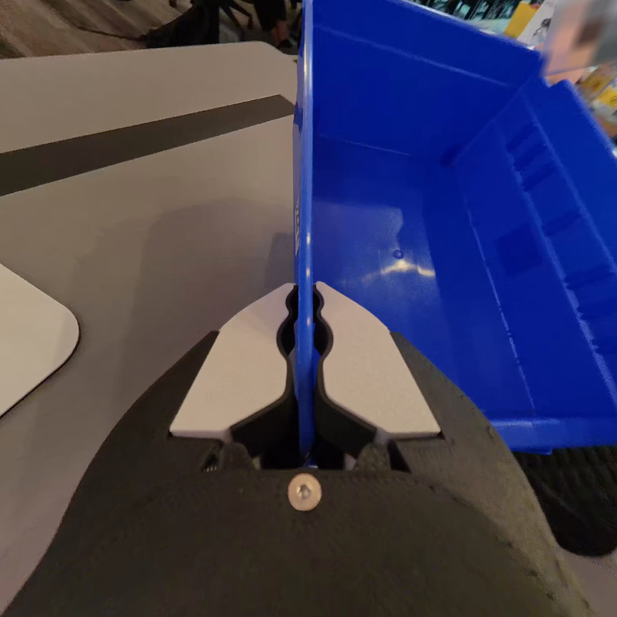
[request] Estimate the camera's range to the spot at pixel 519,388.
[reply] 211 millimeters
[request] The spot at pixel 85,413 is how far from the camera?
[reply] 159 millimeters
[request] Distance between the spot at pixel 519,388 and the spot at pixel 148,357 please
[reply] 277 millimeters
[request] The spot at pixel 148,357 — depth?
[reply] 184 millimeters
